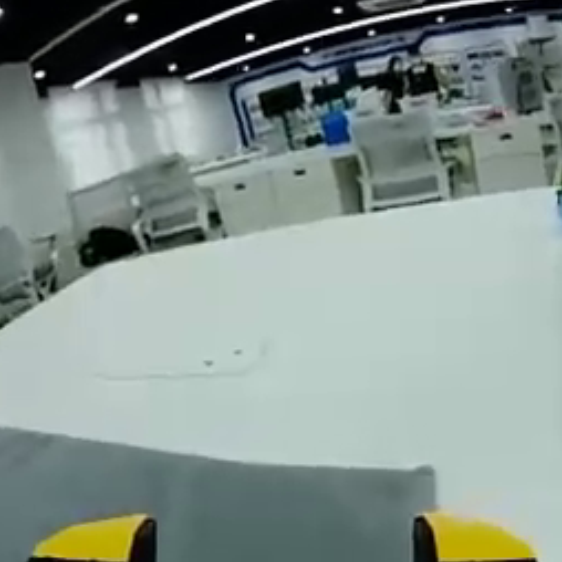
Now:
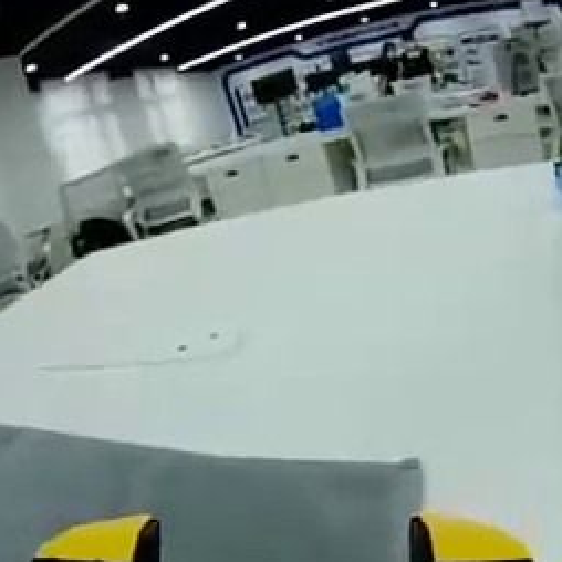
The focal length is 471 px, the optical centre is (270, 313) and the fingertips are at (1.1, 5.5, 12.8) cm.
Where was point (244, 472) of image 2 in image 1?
[267, 478]
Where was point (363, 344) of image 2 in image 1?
[377, 363]
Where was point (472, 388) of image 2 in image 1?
[476, 405]
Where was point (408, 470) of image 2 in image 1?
[422, 476]
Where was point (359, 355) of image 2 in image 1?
[373, 373]
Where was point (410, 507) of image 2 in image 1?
[418, 510]
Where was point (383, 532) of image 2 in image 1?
[396, 534]
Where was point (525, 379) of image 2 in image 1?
[524, 398]
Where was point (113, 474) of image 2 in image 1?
[148, 480]
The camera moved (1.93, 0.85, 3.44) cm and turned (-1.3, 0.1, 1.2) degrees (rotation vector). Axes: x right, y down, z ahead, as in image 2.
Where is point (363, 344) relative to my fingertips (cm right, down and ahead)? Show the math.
Match in image 1: (377, 363)
Lens distortion: small
Without the rotation = (377, 363) rotated by (1.3, -0.1, -1.2) degrees = (377, 350)
Parallax in x = 377 − 363 = 14 px
Pixels from centre = 377 − 270 = 107 px
Depth = (focal length × move right − pixels from centre × move ahead) ÷ parallax = (471 × 1.93 − 107 × 3.44) ÷ 14 = (909.03 − 368.08) ÷ 14 = 540.95 ÷ 14 = 38.6 cm
Right of the camera ≈ 7.8 cm
Down from the camera ≈ 2.6 cm
Offset = (right, down, depth) − fingertips = (7.8, 2.6, 38.6) − (1.1, 5.5, 12.8) = (6.7, -2.9, 25.8) cm
Between the fingers? no
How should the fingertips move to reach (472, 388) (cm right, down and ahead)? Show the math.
Match in image 1: (476, 405)
Lens distortion: too large to triangulate
Depth ≈ 28.6 cm
Right of the camera ≈ 13.3 cm
Down from the camera ≈ 4.9 cm
Offset = (right, down, depth) − fingertips = (13.3, 4.9, 28.6) − (1.1, 5.5, 12.8) = (12.2, -0.6, 15.8) cm
Between the fingers? no
